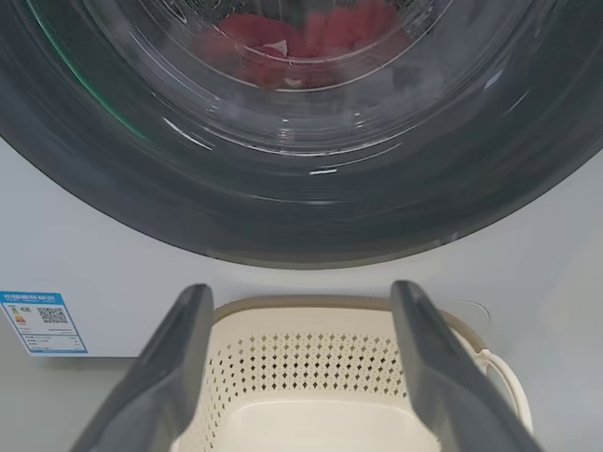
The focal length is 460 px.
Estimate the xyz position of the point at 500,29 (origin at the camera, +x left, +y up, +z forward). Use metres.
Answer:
(-0.133, 0.131, 0.307)

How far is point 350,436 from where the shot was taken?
0.462m

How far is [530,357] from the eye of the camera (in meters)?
0.653

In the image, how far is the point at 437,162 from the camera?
0.328 meters

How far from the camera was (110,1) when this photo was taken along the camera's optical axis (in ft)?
0.991

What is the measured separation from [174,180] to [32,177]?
119 mm

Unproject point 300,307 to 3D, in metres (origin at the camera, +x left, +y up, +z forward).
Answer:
(0.001, -0.078, 0.434)

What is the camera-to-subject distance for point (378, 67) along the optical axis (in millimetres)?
342

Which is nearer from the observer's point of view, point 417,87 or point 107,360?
point 417,87

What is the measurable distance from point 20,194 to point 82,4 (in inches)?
6.44

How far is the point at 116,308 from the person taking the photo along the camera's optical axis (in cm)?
45.8

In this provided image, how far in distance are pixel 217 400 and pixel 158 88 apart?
30.4 centimetres

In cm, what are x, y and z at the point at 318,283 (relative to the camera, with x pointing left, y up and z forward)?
(-1.7, -5.7, 43.9)

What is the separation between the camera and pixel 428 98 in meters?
0.334

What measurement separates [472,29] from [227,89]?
0.178 metres

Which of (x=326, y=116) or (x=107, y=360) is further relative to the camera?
(x=107, y=360)

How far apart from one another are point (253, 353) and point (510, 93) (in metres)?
0.332

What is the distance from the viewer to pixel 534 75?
0.974 ft

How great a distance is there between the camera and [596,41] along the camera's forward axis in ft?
0.910

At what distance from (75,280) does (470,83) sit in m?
0.388
